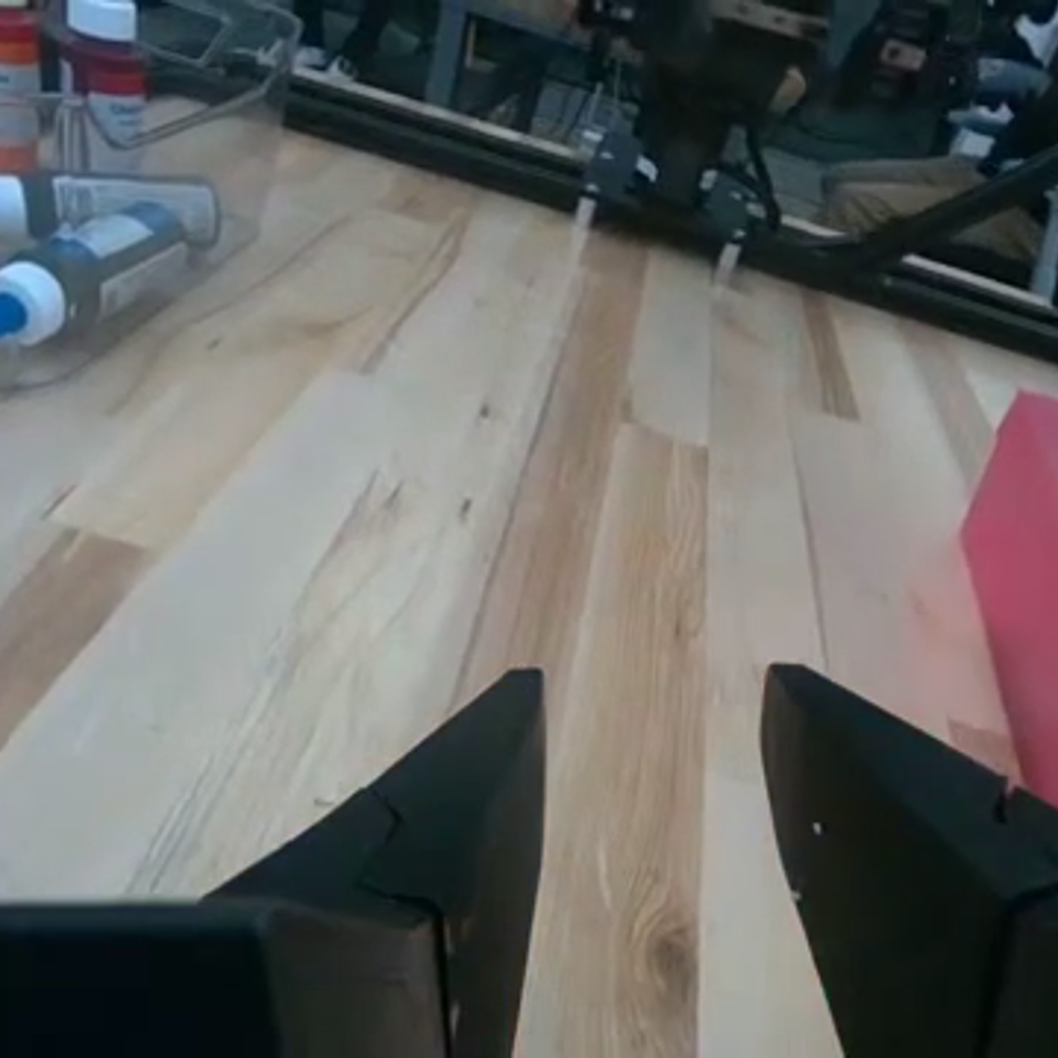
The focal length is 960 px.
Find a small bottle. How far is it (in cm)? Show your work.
Position in the image: (92, 268)
Opposite edges: (50, 238), (88, 324)
Span in pixels = √((88 − 50)² + (324 − 238)²) = 94 px
True span ≈ 3.5 cm
Depth = focal length × true span / span in pixels = 960 × 3.5 / 94 = 35.7 cm
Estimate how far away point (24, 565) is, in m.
0.276
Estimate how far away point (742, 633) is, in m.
0.341
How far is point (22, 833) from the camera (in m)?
0.212
